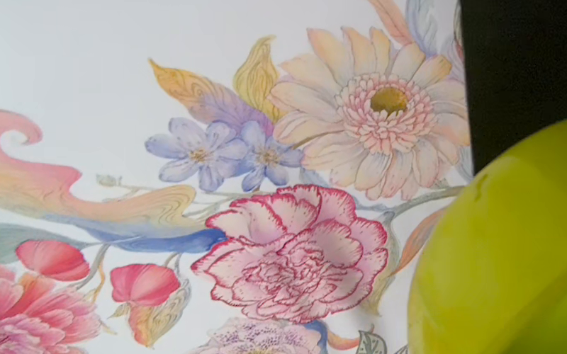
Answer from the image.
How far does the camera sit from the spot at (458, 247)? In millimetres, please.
Maybe 96 mm.

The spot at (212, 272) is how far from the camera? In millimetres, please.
I'd say 344 mm.

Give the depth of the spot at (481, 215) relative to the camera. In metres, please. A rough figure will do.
0.09 m.

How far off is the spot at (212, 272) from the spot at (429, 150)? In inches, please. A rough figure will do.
It comes to 7 in.

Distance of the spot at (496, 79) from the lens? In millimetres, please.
Roughly 119 mm from the viewpoint.

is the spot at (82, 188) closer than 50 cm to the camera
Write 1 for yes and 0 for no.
1

